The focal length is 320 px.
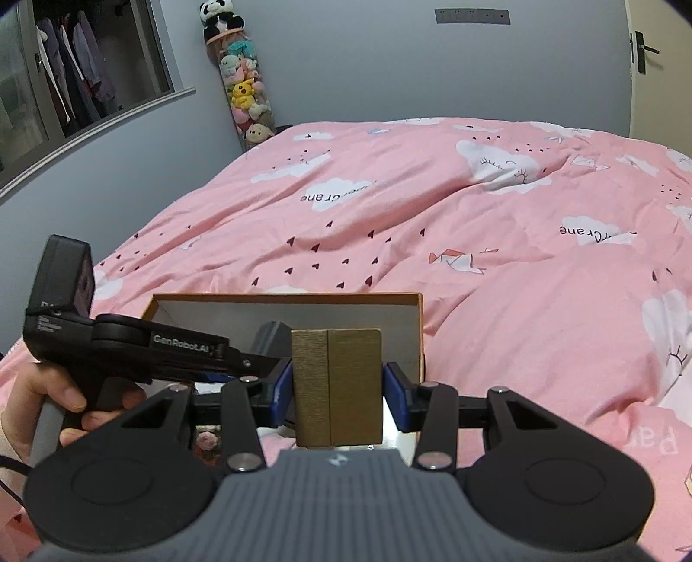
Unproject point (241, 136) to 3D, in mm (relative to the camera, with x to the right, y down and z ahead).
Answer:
(-694, -1097, 2040)

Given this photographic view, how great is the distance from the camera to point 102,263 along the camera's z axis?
600 mm

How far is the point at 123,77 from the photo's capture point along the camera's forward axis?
1699 millimetres

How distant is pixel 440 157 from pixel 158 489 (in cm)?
67.8

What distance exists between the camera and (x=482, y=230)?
1.596 feet

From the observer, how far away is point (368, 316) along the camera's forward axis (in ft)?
0.967

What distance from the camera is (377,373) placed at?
0.140m

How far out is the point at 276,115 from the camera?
6.628 feet

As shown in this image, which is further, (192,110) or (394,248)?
(192,110)

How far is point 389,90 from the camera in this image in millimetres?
1676

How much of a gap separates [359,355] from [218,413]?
0.070 metres

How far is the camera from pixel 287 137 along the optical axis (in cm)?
112.2

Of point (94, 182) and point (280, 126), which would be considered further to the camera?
point (280, 126)

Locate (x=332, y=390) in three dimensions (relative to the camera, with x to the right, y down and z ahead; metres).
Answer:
(-0.003, 0.043, 0.138)

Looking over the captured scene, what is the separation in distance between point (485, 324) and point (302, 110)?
2107 millimetres

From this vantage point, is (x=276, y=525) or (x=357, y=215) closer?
(x=276, y=525)

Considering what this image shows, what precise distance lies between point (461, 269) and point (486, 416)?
330 millimetres

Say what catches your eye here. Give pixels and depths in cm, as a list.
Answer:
- pink bed (476,216): 52.4 cm
- gold ribbed block (335,384): 13.9 cm
